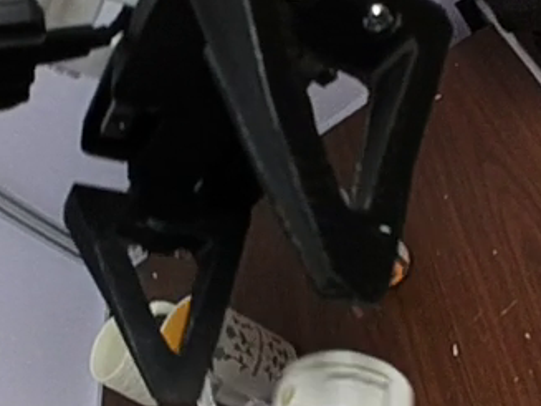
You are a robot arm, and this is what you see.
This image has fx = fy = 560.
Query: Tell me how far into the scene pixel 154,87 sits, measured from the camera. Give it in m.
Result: 0.150 metres
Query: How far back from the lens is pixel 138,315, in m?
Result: 0.164 metres
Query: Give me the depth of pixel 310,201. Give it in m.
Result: 0.094 metres
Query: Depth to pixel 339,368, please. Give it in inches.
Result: 4.6 inches
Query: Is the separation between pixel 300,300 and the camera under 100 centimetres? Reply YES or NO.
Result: YES
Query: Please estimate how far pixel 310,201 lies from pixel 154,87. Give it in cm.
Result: 7.4 centimetres
